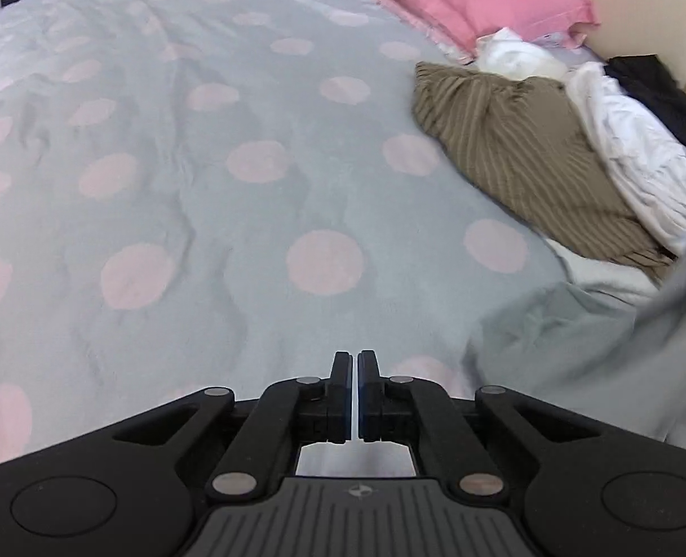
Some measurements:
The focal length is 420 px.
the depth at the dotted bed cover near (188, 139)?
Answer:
44.9 cm
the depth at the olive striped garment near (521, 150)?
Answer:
44.6 cm
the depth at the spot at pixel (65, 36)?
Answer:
59.4 cm
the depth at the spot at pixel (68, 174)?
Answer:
40.0 cm
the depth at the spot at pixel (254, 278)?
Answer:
35.9 cm
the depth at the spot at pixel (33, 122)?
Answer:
44.5 cm
